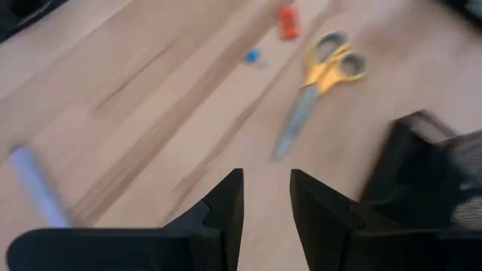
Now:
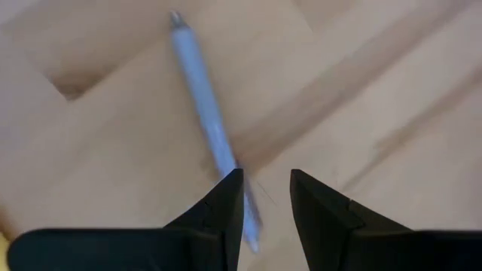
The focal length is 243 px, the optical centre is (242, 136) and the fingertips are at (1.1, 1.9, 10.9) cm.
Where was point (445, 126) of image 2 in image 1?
[228, 160]
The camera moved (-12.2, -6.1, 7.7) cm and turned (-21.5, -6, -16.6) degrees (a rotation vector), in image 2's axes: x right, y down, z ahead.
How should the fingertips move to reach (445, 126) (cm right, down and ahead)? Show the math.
Same point in image 1: (228, 160)
Lens distortion: small
With the camera's turn undone = (228, 160) rotated by (21.5, 6, 16.6) degrees = (260, 67)
Disparity in x = 260 - 445 = -185 px
Pixels from centre = 260 - 242 = 18 px
Depth = (focal length × move right - pixels from centre × move ahead) / disparity = (243 × (-12.2) - 18 × 7.7) / (-185) = (-2964.6 - 138.6) / (-185) = -3103.2 / (-185) = 16.8 cm
Right of the camera ≈ 14.3 cm
Down from the camera ≈ -0.7 cm
Offset = (right, down, depth) - fingertips = (14.3, -0.7, 16.8) - (1.1, 1.9, 10.9) = (13.2, -2.6, 5.9) cm
Between the fingers? no
